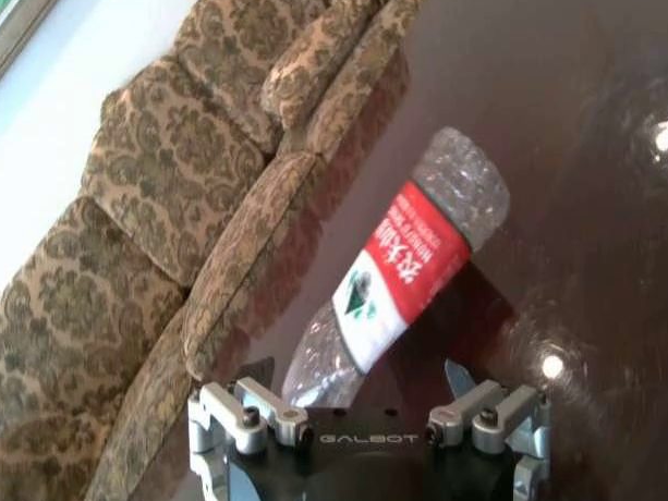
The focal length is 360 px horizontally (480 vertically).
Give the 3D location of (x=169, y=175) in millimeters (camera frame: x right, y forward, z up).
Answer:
(-648, 1402, 220)

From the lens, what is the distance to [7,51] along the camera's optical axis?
1.431 metres

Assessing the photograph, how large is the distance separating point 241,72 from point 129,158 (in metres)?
0.503

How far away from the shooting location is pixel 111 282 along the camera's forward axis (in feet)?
4.504

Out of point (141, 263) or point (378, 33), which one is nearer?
point (378, 33)

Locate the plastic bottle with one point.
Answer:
(407, 273)

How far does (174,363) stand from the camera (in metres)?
1.029

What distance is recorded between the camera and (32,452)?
1.031 metres

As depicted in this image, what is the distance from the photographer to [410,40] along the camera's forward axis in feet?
1.981

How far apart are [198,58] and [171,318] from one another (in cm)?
78.7

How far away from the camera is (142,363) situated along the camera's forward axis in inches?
54.36

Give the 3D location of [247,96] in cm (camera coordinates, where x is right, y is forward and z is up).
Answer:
(-34.8, 144.2, 46.8)

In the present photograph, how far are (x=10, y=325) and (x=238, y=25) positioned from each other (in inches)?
47.08

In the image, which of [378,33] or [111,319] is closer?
[378,33]

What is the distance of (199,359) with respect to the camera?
0.914 m

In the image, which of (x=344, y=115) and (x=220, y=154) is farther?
(x=220, y=154)

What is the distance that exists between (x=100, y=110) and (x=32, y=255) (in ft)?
1.693

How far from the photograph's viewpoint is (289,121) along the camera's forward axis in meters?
1.146
